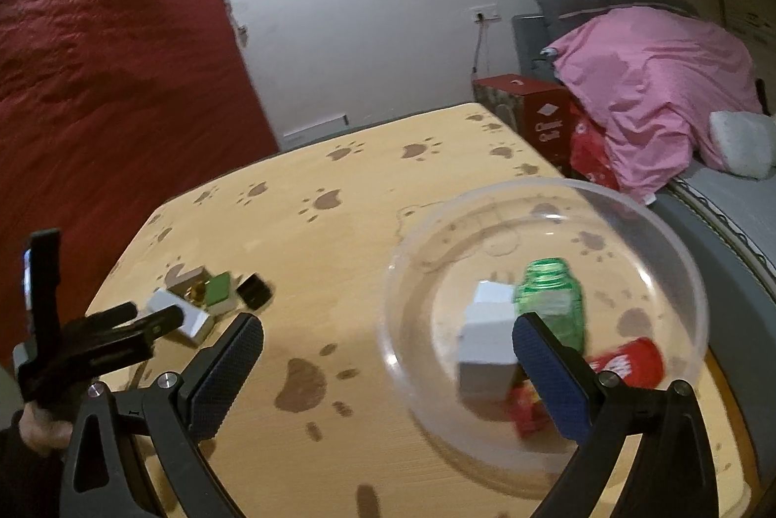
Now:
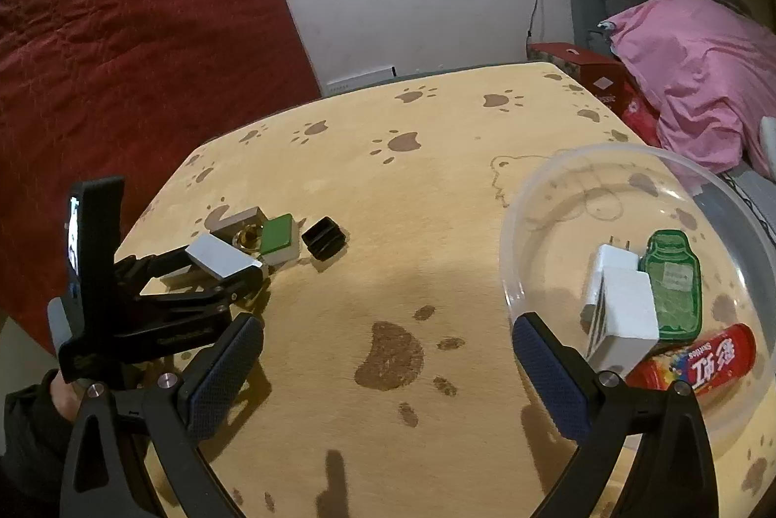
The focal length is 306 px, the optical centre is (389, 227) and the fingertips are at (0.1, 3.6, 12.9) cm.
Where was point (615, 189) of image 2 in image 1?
[514, 223]
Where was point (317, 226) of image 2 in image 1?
[247, 282]
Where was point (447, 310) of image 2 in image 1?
[346, 346]
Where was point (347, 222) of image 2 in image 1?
[274, 277]
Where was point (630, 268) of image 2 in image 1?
[502, 301]
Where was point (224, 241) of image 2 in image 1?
[178, 296]
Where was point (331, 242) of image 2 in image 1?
[259, 294]
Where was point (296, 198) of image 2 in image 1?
[237, 256]
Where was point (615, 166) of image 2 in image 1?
[519, 200]
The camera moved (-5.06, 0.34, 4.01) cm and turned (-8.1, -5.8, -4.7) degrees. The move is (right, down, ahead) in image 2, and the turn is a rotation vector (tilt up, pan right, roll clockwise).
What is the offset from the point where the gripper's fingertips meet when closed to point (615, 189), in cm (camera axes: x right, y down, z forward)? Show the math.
Match in image 1: (514, 223)
Lens distortion: too large to triangulate
Depth ≈ 20.6 cm
Right of the camera ≈ 19.2 cm
Down from the camera ≈ -3.2 cm
From the fingertips = (right, down, depth) - fingertips = (19.2, -3.2, 20.6) - (0.1, 3.6, 12.9) = (19.1, -6.8, 7.7) cm
If I closed now, would that point be between the fingertips? no
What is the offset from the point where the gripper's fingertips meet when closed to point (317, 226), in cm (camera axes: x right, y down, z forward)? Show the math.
Match in image 1: (247, 282)
Lens distortion: too large to triangulate
Depth ≈ 23.4 cm
Right of the camera = (x - centre x) × depth / focal length = (317 - 389) × 23.4 / 306 = -5.5 cm
Down from the camera = (y - centre y) × depth / focal length = (226 - 227) × 23.4 / 306 = -0.1 cm
From the fingertips = (right, down, depth) - fingertips = (-5.5, -0.1, 23.4) - (0.1, 3.6, 12.9) = (-5.6, -3.7, 10.5) cm
If I closed now, would that point be between the fingertips? no
